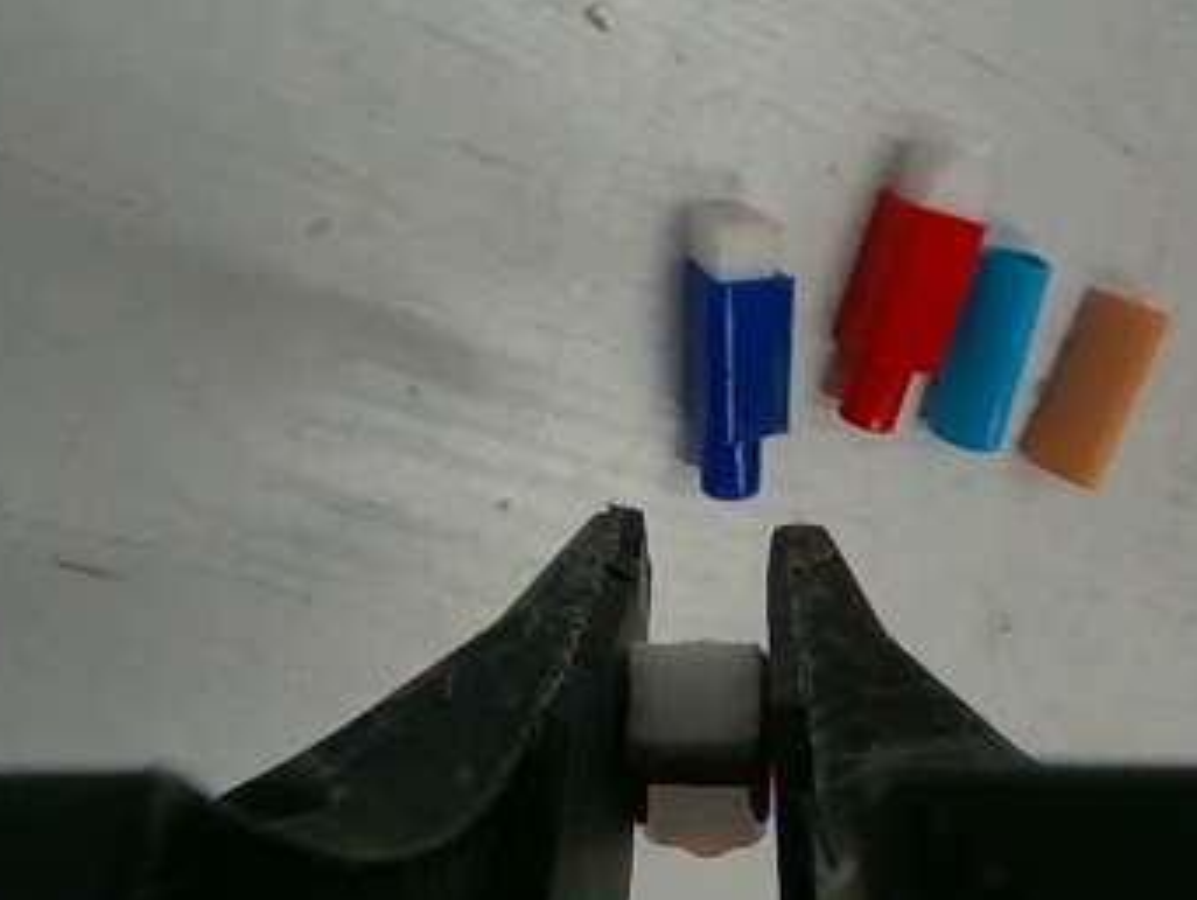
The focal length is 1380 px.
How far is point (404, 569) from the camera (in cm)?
19.1
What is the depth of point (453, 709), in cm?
9.2
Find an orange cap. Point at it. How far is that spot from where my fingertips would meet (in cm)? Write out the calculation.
Where the fingertips would meet: at (712, 553), depth ≈ 14.9 cm
Orange cap: at (1079, 421), depth ≈ 22.2 cm
Forward = object depth − fingertip depth = 22.2 − 14.9 = 7.3 cm
Right of the fingertips ≈ 5.7 cm
Down from the fingertips ≈ -1.3 cm
Total distance = √(forward² + right² + down²) = √(7.3² + 5.7² + (-1.3)²) = 9.4 cm
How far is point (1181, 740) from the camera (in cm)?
27.1
